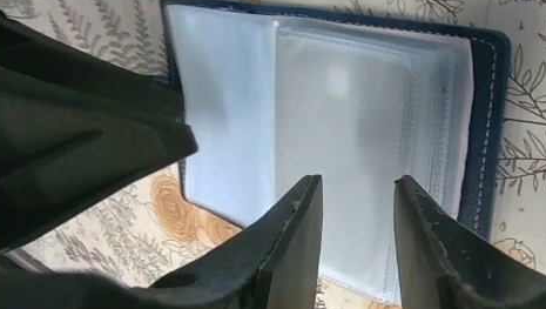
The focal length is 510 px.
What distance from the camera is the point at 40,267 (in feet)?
1.511

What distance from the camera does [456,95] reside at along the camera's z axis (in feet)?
0.490

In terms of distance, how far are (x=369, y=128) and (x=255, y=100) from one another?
0.055 metres

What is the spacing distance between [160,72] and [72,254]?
0.684 feet

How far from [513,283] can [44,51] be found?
210mm

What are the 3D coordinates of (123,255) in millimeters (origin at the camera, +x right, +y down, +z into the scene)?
(-94, 65, 352)

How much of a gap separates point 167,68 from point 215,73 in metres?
0.046

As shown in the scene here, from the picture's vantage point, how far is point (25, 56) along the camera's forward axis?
0.734 ft

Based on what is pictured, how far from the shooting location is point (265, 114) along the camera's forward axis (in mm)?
205

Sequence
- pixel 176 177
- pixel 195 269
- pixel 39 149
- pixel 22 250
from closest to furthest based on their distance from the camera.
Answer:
pixel 195 269 → pixel 39 149 → pixel 176 177 → pixel 22 250

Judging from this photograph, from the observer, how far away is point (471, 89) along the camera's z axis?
0.148 meters

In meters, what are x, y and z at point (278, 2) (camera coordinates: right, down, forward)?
(0.003, -0.058, 0.194)

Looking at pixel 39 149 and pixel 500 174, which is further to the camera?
pixel 39 149

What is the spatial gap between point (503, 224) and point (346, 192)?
55mm

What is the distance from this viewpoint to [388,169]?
169 mm

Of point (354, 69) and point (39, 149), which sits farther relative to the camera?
point (39, 149)

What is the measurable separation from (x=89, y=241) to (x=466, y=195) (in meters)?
0.294

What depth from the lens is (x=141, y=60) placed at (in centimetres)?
26.9

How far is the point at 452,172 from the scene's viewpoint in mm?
157

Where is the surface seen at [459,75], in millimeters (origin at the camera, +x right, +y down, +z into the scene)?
(57, -24, 147)

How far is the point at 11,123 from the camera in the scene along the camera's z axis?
0.185 metres

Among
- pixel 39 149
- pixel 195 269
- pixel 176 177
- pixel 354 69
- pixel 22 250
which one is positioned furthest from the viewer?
pixel 22 250

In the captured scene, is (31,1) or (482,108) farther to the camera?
(31,1)
